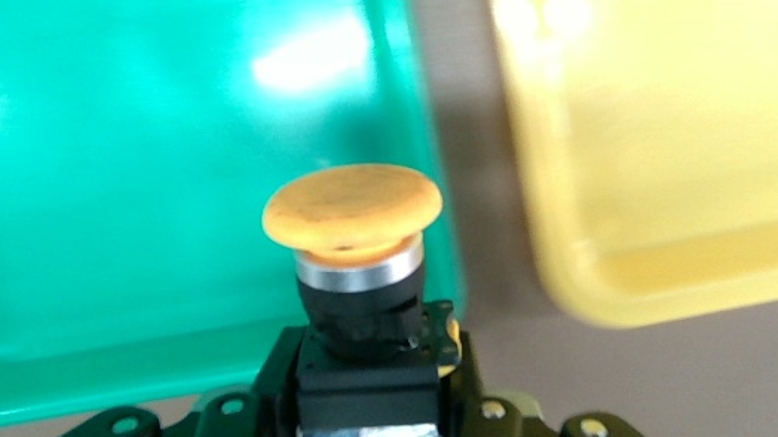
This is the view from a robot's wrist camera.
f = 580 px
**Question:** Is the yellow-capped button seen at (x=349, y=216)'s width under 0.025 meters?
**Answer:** no

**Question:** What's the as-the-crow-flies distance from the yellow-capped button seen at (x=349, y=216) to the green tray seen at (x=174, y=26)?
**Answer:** Approximately 18.1 centimeters.

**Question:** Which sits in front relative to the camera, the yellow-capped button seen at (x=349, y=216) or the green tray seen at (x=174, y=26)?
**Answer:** The yellow-capped button, it seems.

